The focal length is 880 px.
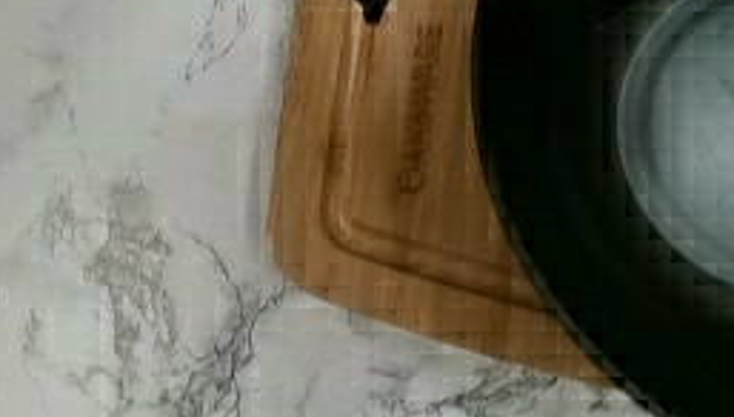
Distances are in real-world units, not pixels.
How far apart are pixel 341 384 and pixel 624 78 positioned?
0.119 meters

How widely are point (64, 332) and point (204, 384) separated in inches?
1.92

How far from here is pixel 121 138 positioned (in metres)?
0.281

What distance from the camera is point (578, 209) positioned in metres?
0.232

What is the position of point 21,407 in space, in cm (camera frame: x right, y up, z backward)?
(-10.9, -6.3, -27.9)

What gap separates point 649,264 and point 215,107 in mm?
137

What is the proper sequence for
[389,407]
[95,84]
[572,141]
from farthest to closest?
[95,84] > [389,407] > [572,141]

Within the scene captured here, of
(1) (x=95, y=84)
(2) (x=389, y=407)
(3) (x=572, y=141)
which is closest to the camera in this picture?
(3) (x=572, y=141)

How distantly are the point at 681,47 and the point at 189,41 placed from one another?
14.8 centimetres

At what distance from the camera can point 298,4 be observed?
0.256m

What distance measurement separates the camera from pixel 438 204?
0.247m

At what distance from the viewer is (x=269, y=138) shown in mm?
274

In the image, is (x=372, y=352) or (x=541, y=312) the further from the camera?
(x=372, y=352)

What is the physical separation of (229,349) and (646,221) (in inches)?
5.00

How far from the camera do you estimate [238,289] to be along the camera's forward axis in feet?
0.891

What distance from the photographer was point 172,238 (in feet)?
0.904

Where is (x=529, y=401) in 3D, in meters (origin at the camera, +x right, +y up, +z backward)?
(0.046, -0.055, -0.258)

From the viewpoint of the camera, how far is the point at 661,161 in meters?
0.242

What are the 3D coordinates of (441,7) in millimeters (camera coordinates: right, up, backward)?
(21, 58, -251)

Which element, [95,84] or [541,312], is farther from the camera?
[95,84]

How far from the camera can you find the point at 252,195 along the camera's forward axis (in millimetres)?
273

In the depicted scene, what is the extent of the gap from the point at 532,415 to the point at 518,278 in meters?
0.043
